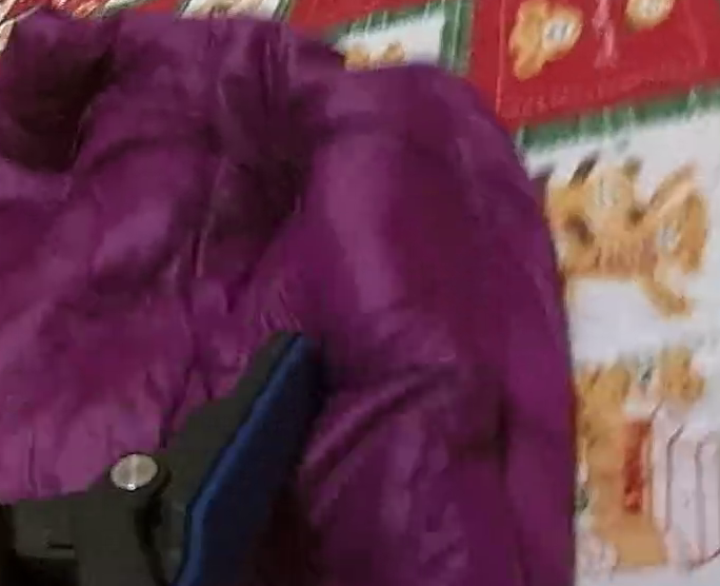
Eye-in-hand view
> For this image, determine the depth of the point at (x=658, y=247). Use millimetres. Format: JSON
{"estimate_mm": 148}
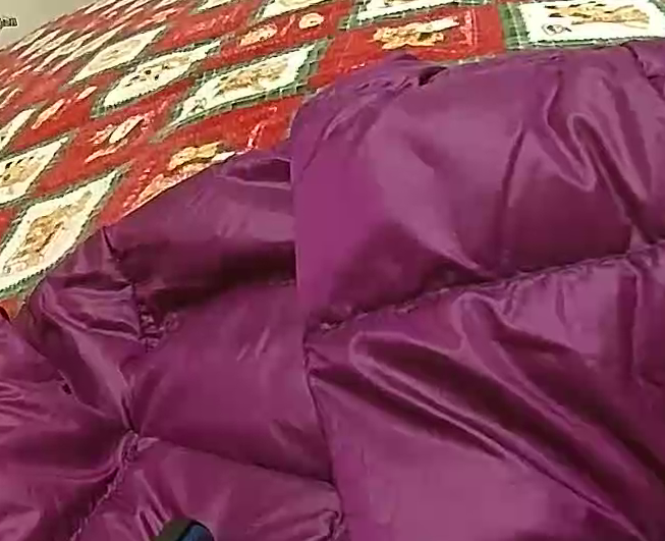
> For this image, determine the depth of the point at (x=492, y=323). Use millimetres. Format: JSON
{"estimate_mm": 106}
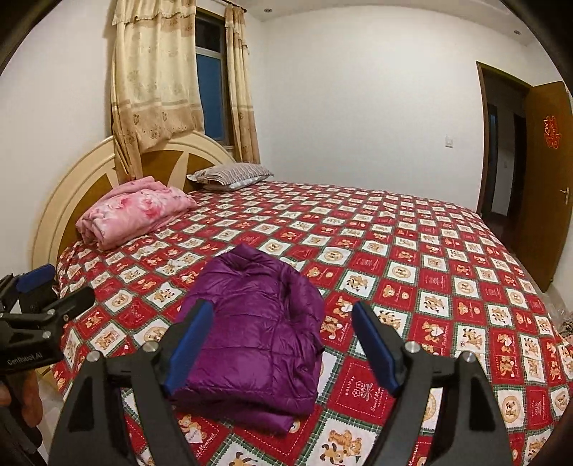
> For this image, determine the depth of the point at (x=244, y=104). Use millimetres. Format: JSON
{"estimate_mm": 1769}
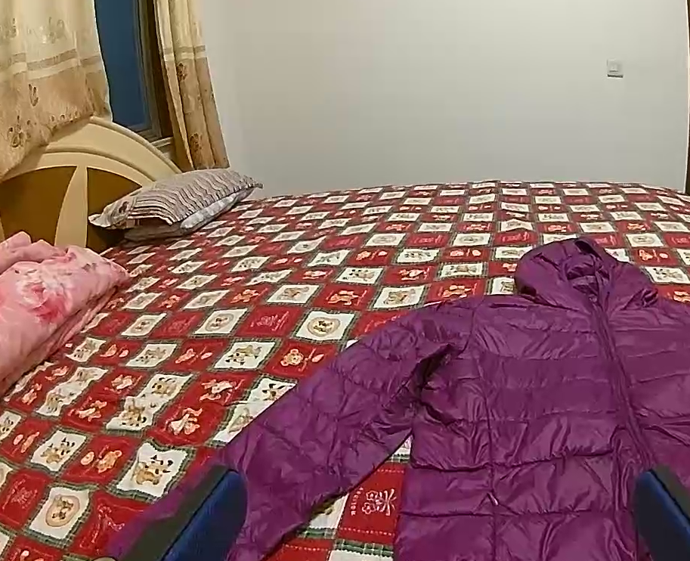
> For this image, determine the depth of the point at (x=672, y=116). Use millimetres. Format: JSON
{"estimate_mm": 1926}
